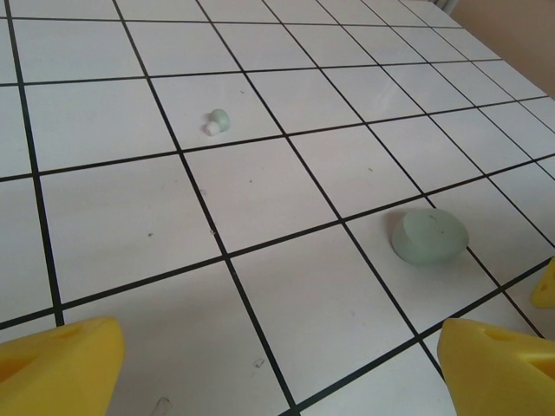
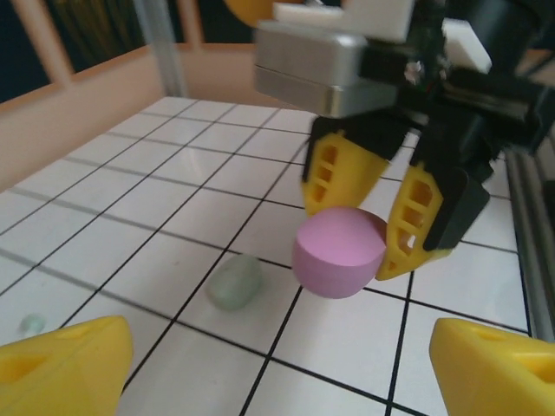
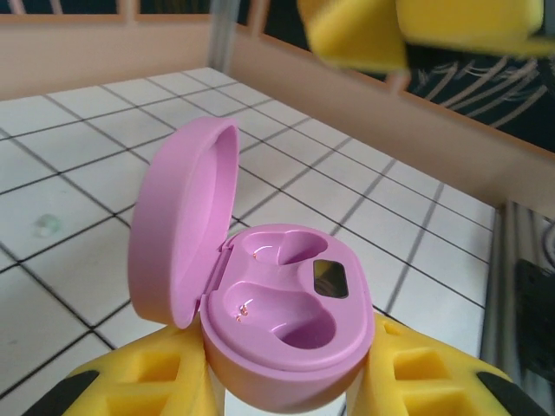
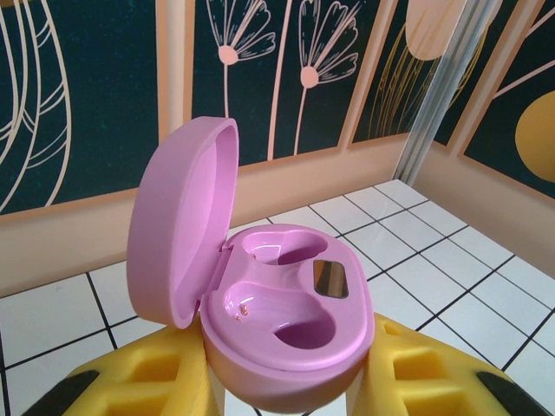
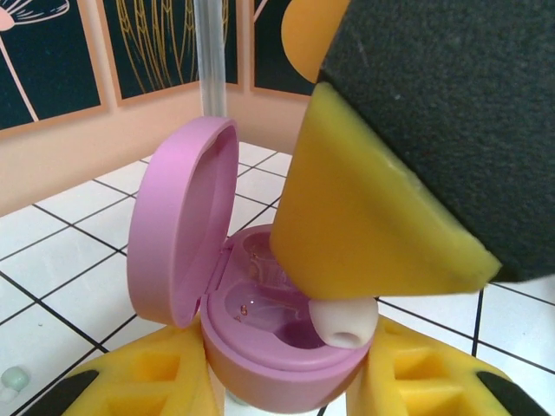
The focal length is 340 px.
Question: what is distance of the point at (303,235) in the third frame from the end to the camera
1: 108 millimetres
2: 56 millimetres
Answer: 1

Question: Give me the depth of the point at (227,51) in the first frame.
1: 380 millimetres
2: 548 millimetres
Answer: 1

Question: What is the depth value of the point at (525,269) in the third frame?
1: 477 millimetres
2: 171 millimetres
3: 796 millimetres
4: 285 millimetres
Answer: 1

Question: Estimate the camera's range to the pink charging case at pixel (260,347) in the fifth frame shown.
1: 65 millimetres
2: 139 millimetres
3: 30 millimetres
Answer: 1

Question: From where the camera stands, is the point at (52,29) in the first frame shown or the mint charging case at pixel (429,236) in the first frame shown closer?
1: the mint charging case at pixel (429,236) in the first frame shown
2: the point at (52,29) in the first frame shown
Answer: 1

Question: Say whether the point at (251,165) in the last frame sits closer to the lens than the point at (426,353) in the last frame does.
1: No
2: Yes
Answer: 1

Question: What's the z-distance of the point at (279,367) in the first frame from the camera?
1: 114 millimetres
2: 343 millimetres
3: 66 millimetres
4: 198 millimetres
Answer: 4

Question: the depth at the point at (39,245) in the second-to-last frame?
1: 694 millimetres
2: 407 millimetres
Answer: 2

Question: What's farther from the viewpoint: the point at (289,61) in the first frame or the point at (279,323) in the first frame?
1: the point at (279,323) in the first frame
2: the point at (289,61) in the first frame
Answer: 2

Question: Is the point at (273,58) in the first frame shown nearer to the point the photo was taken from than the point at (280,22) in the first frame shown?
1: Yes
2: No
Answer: 1

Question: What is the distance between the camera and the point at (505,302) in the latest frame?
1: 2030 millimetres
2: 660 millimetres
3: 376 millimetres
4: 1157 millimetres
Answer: 3

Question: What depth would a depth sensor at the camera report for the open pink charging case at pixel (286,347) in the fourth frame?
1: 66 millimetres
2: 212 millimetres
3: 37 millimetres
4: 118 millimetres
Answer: 1

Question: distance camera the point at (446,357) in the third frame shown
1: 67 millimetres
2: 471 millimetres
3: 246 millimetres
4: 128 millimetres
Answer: 1

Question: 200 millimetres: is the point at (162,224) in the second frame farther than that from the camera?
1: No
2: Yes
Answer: 2

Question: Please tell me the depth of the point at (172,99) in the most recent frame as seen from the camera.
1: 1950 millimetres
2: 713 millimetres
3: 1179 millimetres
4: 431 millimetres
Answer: 2

